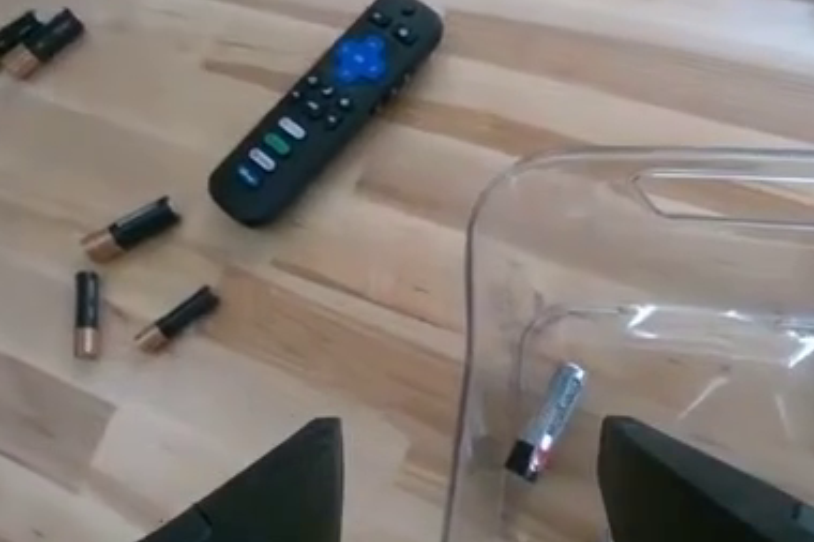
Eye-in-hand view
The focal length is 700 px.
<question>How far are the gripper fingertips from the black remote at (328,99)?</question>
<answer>263 mm</answer>
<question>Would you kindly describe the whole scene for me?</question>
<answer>A black remote with a blue directional pad lies on a light wooden surface, with several black and copper-coloured batteries to its left. On the right is a clear plastic container with a silver battery in it. Two dark gripper fingers reach in from the bottom of the view.</answer>
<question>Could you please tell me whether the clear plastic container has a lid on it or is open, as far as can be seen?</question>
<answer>The visible part of the clear container is open, with no lid on it.</answer>
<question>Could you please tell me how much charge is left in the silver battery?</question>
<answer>Sorry, the photo can't show that.</answer>
